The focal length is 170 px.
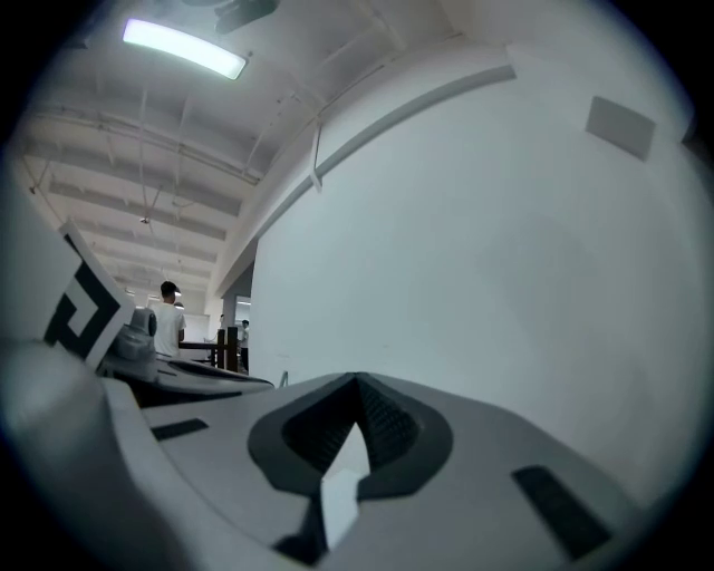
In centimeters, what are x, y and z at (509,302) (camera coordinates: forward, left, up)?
(30.5, -34.0, -3.2)

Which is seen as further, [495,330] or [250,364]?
[250,364]

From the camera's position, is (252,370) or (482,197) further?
(252,370)

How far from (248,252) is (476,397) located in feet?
7.71

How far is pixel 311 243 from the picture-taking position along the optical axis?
863 millimetres

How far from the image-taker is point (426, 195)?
48.5cm

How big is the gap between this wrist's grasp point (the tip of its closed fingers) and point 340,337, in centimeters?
52.6

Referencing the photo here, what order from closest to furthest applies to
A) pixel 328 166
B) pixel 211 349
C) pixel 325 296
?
pixel 325 296, pixel 328 166, pixel 211 349

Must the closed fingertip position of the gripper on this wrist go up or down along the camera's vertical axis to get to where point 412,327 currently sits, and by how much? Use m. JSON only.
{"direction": "down", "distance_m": 0.055}

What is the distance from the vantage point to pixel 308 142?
1.23 metres

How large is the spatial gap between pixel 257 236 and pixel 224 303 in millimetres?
3403

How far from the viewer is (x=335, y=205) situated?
0.80 m

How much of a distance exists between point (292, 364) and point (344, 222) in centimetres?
73.6

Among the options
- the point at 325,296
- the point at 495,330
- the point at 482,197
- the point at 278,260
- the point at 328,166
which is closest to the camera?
the point at 495,330

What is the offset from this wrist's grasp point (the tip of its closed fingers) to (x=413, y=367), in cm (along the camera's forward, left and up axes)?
(31.6, -15.6, -16.2)

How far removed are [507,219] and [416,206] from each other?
273mm

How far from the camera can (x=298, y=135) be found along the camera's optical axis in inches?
59.82

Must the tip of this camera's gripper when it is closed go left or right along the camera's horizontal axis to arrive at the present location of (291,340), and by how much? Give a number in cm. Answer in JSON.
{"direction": "left", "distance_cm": 34.0}

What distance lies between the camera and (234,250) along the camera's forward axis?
2.23m

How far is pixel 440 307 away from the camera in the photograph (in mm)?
411

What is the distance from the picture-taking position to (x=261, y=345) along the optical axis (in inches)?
42.56

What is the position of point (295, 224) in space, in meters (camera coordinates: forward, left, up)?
(1.052, 0.424, 0.428)

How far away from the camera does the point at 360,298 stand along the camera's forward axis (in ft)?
1.92

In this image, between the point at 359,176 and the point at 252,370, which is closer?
the point at 359,176

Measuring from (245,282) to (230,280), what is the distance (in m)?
0.75

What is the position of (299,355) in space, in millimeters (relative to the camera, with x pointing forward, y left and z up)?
(761, 285, -324)

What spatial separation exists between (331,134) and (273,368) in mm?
1594
